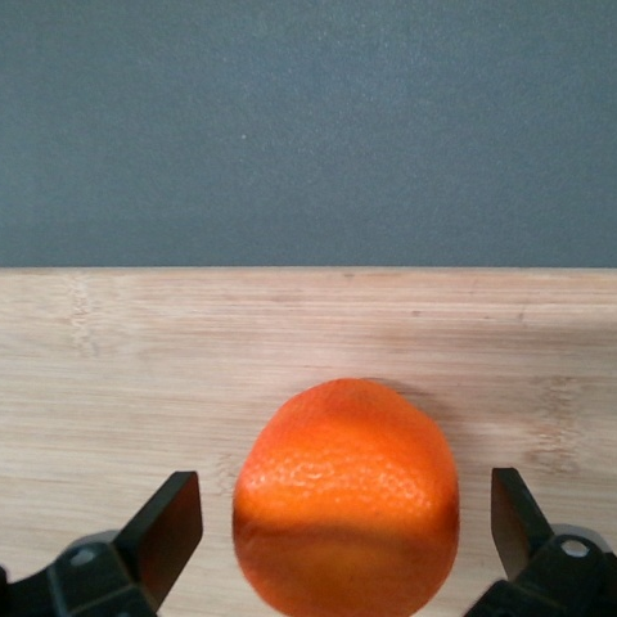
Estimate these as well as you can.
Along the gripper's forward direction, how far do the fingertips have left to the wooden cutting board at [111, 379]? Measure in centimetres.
3.8 cm
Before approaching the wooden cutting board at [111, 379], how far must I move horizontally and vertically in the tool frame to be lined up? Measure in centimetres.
9.8 cm to the left, 3.2 cm up
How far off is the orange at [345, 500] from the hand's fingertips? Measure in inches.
1.6 in
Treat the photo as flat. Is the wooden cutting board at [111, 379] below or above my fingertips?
above
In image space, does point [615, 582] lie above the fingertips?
no
